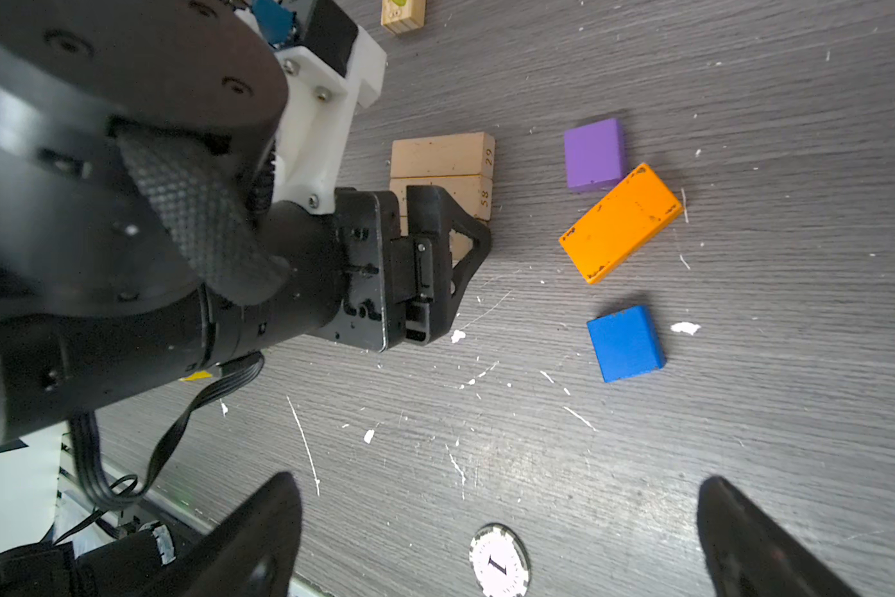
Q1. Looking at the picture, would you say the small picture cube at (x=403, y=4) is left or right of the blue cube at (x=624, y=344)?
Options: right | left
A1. left

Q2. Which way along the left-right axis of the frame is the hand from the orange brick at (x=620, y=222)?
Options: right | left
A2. left

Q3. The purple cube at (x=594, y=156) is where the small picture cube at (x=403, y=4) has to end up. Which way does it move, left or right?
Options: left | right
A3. right

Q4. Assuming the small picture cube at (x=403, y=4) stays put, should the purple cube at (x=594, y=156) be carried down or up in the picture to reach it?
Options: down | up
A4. up

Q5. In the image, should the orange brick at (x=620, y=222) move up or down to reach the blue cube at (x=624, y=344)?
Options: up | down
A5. down

